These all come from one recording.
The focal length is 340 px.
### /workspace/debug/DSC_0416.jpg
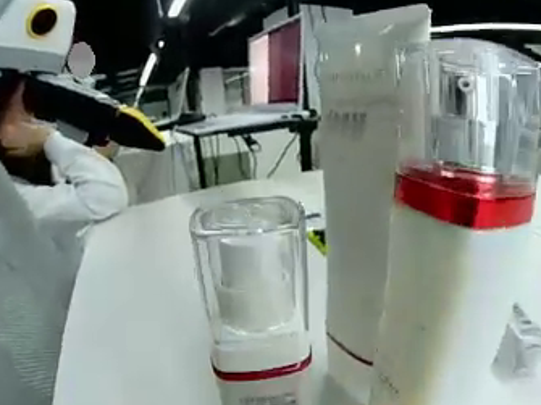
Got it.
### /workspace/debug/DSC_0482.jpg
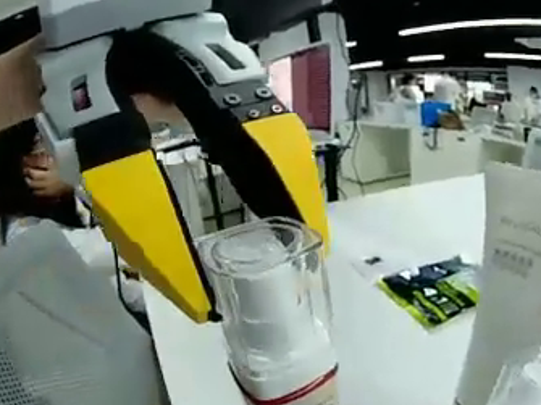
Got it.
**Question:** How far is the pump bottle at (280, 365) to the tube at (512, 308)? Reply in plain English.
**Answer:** About 140 millimeters, straight-line.

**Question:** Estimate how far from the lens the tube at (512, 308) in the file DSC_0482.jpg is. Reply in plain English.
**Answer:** 138 millimeters from the camera.

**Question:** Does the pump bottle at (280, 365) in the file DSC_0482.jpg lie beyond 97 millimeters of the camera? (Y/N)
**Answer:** N

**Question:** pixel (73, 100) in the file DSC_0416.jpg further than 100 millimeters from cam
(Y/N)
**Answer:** Y

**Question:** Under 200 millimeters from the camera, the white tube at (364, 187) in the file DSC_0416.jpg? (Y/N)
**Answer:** Y

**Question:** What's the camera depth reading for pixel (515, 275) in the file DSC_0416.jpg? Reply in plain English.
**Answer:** 83 millimeters.

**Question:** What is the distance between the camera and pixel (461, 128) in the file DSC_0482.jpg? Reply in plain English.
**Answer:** Roughly 2677 millimeters from the viewpoint.

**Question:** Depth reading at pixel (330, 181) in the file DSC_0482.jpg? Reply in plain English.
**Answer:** Approximately 987 millimeters.

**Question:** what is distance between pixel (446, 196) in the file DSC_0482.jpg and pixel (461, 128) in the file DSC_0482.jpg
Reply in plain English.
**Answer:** My estimate is 2398 millimeters.

